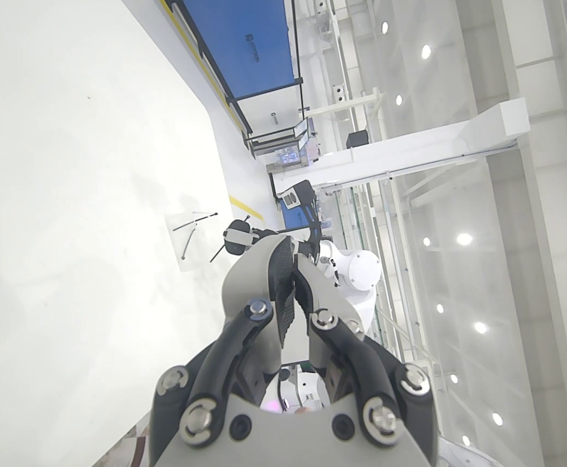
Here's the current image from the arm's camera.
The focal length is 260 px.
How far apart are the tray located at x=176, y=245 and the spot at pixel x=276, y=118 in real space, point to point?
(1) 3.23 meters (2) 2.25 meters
(1) 3.23 meters
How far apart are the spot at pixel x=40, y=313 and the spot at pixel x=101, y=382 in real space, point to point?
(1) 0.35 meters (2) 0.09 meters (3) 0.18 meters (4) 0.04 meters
(2) 0.09 meters
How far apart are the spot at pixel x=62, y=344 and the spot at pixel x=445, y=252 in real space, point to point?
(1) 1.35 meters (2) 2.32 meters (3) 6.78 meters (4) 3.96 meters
(4) 3.96 meters
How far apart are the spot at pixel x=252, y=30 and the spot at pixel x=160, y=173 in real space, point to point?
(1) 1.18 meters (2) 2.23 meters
(2) 2.23 meters
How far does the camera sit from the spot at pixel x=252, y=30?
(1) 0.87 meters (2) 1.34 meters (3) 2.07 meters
(3) 2.07 meters
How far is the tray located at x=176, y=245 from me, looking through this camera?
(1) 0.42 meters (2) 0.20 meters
(1) 0.42 meters
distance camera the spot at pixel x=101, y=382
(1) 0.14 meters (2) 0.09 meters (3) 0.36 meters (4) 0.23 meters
(4) 0.23 meters
